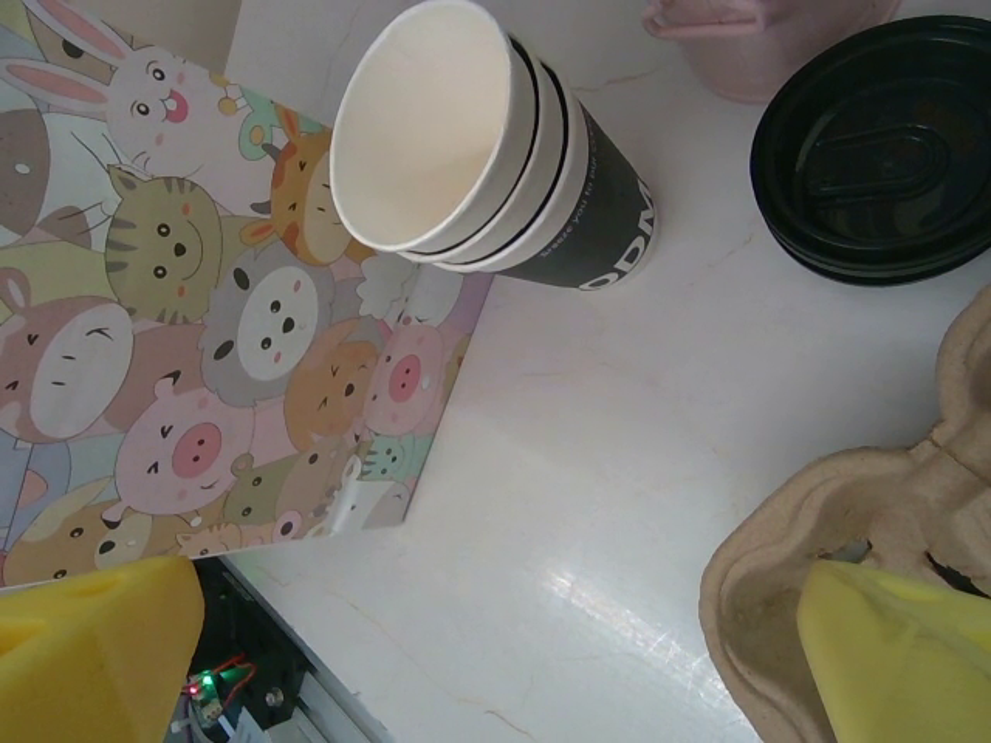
Q: If I push the loose black lid @ (875, 147) from its right side, will it move away from the centre or toward the centre of the photo?
A. toward the centre
B. away from the centre
A: A
Q: If the arm picks up the loose black lid @ (875, 147) and sets it down on the bag stand nested lidless cups @ (466, 155), is its sideways motion in the image rightward?
A. yes
B. no
A: B
